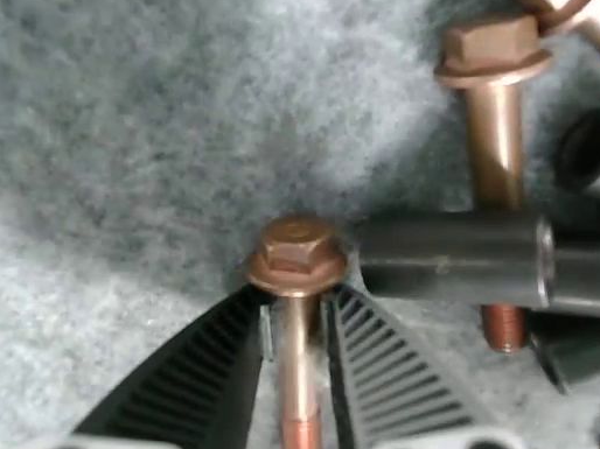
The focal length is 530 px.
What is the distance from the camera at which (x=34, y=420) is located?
13.0cm

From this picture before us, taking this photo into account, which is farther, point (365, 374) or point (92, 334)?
point (92, 334)

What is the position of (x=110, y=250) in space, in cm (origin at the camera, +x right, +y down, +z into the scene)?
(-4.1, 0.6, 11.4)

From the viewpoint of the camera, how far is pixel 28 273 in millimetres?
116

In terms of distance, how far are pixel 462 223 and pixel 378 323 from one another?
2.7cm

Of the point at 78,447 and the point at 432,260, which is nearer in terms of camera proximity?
the point at 78,447

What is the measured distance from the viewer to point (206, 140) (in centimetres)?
10.7

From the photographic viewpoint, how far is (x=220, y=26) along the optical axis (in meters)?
0.10

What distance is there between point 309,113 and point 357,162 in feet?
0.05

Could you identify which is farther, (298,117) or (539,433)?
(539,433)

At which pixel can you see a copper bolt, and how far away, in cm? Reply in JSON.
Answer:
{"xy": [297, 255], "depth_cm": 10.7}

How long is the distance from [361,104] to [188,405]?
65 mm

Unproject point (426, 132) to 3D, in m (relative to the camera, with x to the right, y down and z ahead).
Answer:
(0.026, -0.019, 0.108)

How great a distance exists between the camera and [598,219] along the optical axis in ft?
0.38

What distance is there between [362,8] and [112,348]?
9.2 cm

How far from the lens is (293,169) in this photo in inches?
4.31

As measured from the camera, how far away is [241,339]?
108 mm

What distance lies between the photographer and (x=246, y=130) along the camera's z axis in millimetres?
106
